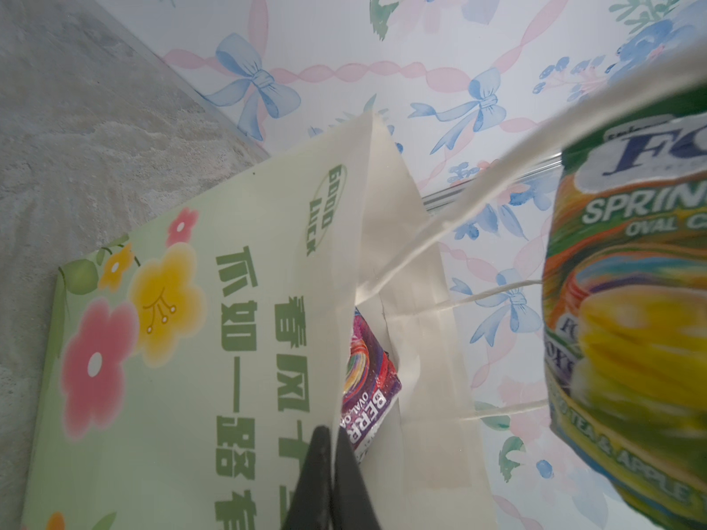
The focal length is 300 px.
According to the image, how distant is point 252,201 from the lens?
143 millimetres

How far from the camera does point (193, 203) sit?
0.16 meters

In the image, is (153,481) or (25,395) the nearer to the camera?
(153,481)

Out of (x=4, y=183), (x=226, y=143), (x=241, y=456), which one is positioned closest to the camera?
(x=241, y=456)

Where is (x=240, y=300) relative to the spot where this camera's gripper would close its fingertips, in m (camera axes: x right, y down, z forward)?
(-0.043, -0.038, 0.035)

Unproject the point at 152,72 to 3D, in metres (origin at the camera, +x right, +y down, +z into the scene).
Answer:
(-0.248, -0.221, 0.353)

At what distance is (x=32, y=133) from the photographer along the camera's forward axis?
227mm

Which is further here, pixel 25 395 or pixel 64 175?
pixel 64 175

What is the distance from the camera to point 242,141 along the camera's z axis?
0.49 meters

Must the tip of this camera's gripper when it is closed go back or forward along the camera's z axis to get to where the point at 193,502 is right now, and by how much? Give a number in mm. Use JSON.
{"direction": "forward", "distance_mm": 19}

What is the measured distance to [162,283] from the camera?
15.4cm

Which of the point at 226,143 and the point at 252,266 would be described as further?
the point at 226,143

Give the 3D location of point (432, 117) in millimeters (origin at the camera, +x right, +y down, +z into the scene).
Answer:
(150, -264, 587)

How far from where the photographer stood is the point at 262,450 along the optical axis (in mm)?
103

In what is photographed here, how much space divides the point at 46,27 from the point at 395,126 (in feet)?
1.61

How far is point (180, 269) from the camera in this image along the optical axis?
151 mm

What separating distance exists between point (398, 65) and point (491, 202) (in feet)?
1.48

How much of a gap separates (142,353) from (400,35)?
486 mm

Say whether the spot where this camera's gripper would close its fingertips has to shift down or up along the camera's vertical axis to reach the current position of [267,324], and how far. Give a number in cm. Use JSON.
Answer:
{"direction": "up", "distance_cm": 3.0}

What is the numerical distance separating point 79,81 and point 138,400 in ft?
1.00

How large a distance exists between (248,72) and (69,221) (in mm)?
318

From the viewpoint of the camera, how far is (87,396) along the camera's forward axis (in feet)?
0.53

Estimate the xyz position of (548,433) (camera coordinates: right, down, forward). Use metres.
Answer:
(0.397, 0.324, 0.627)

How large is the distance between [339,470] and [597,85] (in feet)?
2.55

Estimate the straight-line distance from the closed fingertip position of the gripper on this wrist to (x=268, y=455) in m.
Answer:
0.03

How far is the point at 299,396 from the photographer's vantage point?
103mm

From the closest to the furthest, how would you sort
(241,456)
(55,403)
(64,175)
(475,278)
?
(241,456) < (55,403) < (64,175) < (475,278)
